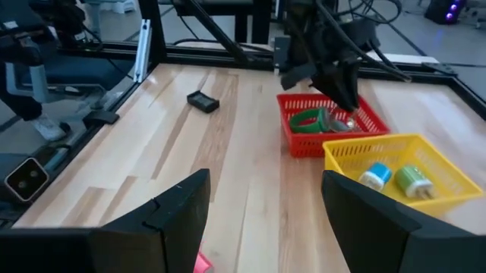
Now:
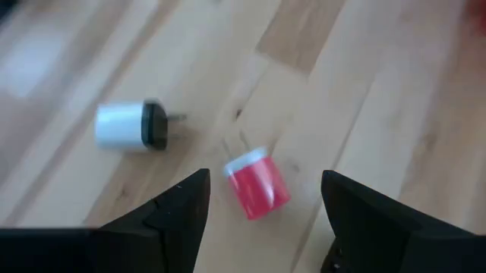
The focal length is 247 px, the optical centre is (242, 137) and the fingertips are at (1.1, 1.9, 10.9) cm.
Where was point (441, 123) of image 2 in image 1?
[288, 205]
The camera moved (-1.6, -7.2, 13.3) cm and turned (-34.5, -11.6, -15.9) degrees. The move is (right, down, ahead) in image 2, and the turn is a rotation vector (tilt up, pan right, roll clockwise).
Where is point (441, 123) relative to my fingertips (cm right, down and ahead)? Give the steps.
Match in image 1: (288, 205)
Lens distortion: small
With the camera's turn undone = (288, 205) rotated by (34.5, 11.6, 15.9) degrees = (343, 71)
Disparity in x = 343 − 441 = -98 px
Pixels from centre = 343 − 242 = 101 px
Depth = (focal length × move right − pixels from centre × move ahead) ÷ disparity = (247 × (-1.6) − 101 × 13.3) ÷ (-98) = (-395.2 − 1343.3) ÷ (-98) = -1738.5 ÷ (-98) = 17.7 cm
Right of the camera ≈ 14.4 cm
Down from the camera ≈ -1.1 cm
Offset = (right, down, depth) − fingertips = (14.4, -1.1, 17.7) − (1.1, 1.9, 10.9) = (13.3, -3.0, 6.8) cm
Would closing now pinch that exact spot? no
